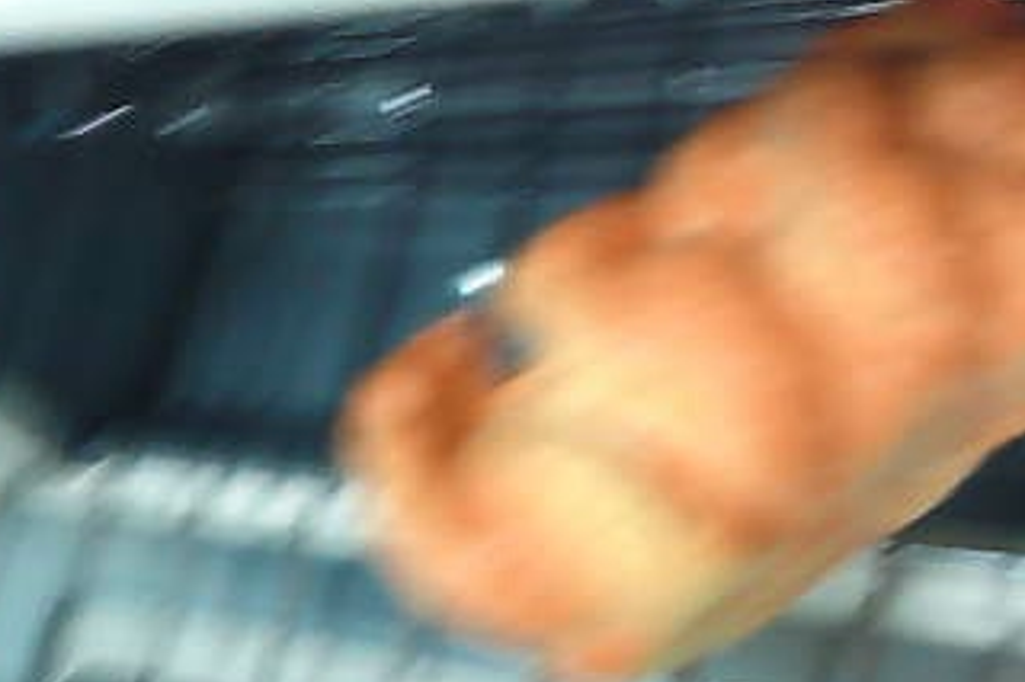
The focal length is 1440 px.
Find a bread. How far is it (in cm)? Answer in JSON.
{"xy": [795, 321], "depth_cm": 16.5}
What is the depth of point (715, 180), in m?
0.17
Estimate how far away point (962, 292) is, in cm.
16.0
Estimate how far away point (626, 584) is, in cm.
17.7
